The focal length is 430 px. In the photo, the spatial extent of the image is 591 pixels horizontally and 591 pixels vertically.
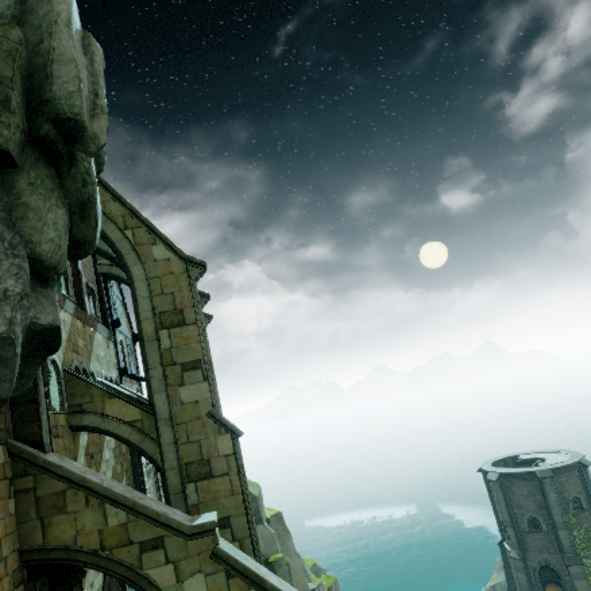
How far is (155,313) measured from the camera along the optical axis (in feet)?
49.7

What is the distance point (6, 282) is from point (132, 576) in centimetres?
715

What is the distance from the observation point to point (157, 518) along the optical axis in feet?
31.3

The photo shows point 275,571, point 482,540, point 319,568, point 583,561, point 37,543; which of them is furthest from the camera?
point 482,540

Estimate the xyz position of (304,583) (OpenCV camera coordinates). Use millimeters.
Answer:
(377, 15499, 22260)

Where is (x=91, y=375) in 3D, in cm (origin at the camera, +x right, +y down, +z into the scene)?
(-885, 349, 1759)

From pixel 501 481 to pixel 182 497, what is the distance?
27364 mm

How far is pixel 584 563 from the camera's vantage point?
2939cm

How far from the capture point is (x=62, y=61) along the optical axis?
29.5ft

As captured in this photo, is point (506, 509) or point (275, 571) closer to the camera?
point (275, 571)

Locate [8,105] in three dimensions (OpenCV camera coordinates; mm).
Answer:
(-5500, -3588, 8003)

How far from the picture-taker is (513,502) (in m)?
32.0

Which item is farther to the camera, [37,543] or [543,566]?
[543,566]

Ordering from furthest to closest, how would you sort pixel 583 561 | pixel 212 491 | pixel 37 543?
pixel 583 561 → pixel 212 491 → pixel 37 543

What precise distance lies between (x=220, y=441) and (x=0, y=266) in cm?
916

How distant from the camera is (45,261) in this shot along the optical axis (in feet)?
28.2

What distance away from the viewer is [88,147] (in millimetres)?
9677

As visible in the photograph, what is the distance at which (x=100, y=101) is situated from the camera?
1006cm

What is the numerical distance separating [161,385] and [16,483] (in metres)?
5.58

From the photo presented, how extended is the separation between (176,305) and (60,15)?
29.2ft

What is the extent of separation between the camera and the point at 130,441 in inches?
547

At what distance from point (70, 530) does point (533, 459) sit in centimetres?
3572
